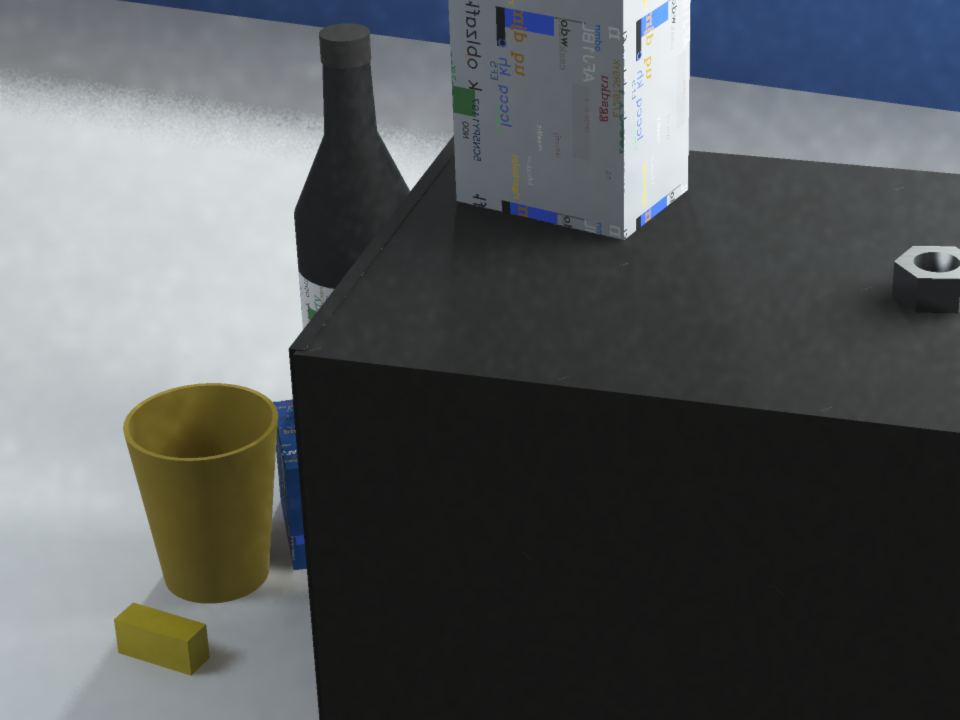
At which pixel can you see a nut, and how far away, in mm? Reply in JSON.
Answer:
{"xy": [928, 279], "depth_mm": 977}

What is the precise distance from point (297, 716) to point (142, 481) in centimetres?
17.1

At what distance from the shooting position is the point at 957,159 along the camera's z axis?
187.4 cm

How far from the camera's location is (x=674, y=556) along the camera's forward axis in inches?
37.88

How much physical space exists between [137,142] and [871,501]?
45.83 inches

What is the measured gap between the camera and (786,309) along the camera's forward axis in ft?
3.253

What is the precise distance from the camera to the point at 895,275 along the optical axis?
39.11 inches

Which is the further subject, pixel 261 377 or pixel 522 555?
pixel 261 377

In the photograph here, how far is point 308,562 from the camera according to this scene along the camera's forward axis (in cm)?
102.6

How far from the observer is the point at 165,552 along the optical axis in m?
1.330

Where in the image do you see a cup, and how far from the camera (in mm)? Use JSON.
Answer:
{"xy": [207, 494], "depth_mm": 1292}

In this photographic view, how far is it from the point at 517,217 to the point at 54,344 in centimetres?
64.4

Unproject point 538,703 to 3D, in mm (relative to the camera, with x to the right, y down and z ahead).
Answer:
(27, 156, 1022)

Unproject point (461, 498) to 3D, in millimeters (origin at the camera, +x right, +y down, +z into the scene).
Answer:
(-8, 60, 980)

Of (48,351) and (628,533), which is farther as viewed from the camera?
(48,351)

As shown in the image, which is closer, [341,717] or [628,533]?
[628,533]

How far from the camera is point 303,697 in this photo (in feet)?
4.124

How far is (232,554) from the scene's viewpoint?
1.323 m

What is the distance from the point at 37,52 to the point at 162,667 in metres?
1.027
